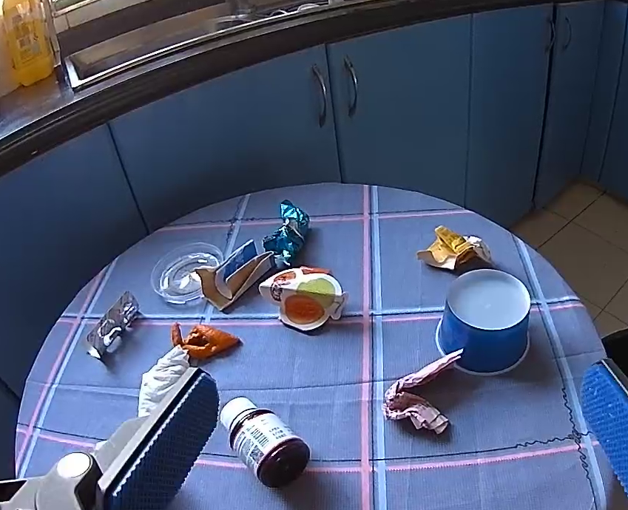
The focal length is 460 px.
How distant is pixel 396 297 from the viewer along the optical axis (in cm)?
44.0

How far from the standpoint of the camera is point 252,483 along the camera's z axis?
317 mm

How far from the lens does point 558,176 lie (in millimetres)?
1401

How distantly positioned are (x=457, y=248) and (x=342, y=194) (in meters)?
0.193

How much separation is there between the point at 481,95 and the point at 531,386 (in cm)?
83.4

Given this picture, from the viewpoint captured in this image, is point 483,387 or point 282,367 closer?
point 483,387

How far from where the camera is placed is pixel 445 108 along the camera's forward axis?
929 millimetres

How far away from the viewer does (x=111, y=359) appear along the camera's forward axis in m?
0.431

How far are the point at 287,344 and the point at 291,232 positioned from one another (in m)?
0.135

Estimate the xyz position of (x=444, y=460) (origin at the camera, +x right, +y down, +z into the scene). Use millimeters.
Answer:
(91, 154, 304)

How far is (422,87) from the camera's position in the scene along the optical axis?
2.828 feet

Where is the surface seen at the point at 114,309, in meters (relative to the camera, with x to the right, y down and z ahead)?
(-0.210, 0.056, 0.440)

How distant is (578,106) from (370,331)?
1.295m

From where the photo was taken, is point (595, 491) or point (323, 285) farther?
point (323, 285)

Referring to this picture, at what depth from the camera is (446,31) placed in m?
0.819

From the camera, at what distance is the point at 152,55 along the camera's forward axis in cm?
62.6

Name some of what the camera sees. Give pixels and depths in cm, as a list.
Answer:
- pink scrap (399, 405): 33.3 cm
- blue cup (485, 321): 33.5 cm
- brown bottle (265, 440): 29.6 cm

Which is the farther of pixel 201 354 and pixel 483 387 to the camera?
pixel 201 354
